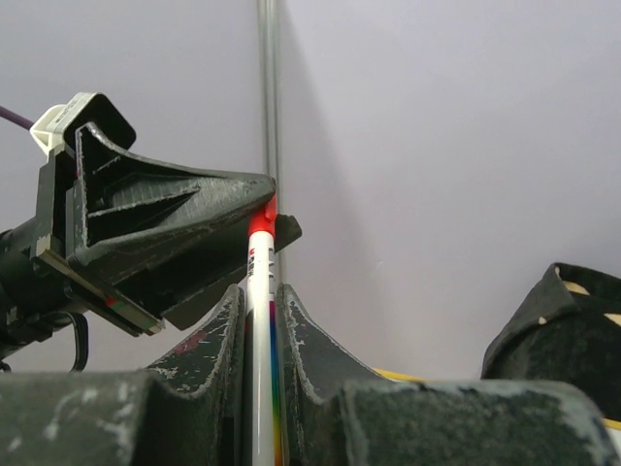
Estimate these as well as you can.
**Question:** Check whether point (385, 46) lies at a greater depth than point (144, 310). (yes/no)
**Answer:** yes

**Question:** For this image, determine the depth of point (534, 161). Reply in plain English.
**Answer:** It's 662 millimetres away.

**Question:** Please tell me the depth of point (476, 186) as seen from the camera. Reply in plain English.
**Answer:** I'd say 715 millimetres.

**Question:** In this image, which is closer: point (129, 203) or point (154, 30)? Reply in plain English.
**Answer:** That would be point (129, 203).

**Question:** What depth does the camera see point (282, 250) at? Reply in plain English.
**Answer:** Roughly 983 millimetres.

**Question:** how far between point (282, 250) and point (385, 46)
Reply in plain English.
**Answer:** ~479 millimetres

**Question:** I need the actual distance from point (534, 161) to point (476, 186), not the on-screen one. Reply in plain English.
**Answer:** The distance is about 90 millimetres.

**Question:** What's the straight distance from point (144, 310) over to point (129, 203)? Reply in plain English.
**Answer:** Roughly 51 millimetres in a straight line.

